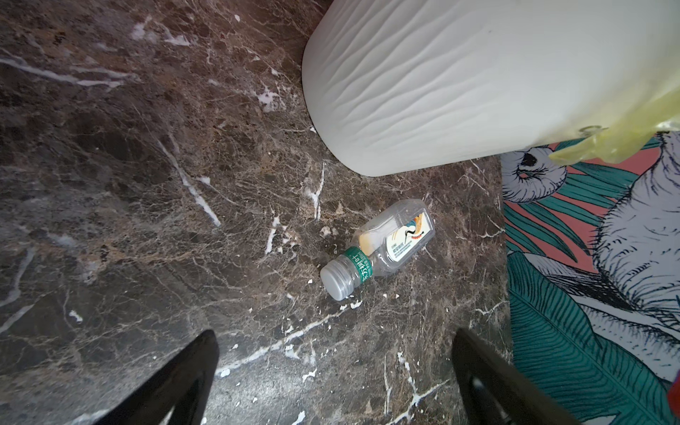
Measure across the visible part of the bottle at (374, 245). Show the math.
Physical size ≈ 6.6 cm
Edge pixels: (361, 226), (393, 272)
Size in pixels = √((393 - 361)² + (272 - 226)²) = 56 px
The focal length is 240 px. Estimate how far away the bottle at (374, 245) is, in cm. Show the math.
Depth = focal length × physical size / size in pixels = 240 × 6.6 / 56 = 28.3 cm
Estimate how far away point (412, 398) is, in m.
0.364
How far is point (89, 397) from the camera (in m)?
0.166
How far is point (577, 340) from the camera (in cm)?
57.1
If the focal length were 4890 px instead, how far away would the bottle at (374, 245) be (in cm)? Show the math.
Depth = focal length × physical size / size in pixels = 4890 × 6.6 / 56 = 576.3 cm
